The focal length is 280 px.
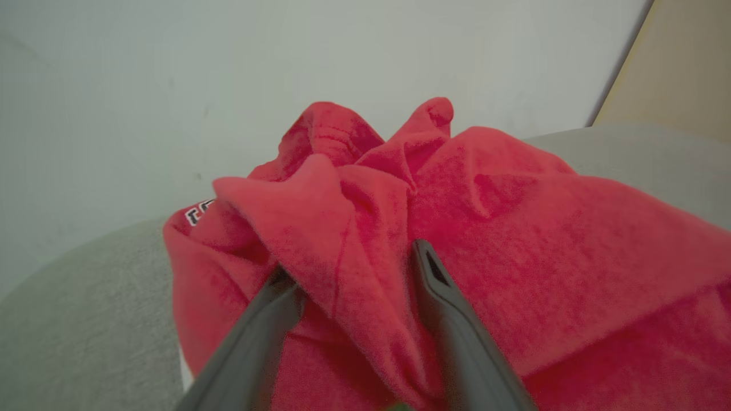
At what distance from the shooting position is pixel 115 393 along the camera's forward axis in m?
0.09

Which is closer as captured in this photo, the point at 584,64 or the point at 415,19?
the point at 415,19

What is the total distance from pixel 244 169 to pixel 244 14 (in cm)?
19.9

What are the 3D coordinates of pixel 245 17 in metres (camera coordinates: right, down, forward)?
(-0.137, -0.250, 0.321)

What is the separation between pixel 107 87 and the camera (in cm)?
29.7

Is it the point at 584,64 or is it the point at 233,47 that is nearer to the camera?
the point at 233,47

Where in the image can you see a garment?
(457, 229)

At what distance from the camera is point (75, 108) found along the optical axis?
29.2 centimetres

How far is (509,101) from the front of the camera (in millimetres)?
618

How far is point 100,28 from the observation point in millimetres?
267

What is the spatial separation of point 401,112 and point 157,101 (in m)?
0.36

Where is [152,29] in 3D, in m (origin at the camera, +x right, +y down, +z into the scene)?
(-0.225, -0.215, 0.288)

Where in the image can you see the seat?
(85,309)

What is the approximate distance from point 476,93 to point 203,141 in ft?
1.68

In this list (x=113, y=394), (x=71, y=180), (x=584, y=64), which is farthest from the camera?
(x=584, y=64)

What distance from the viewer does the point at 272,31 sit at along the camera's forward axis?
0.34m

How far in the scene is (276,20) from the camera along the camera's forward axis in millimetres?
337

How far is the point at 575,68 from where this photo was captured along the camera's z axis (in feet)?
2.17

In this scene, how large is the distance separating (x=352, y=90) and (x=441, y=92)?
18.6 cm
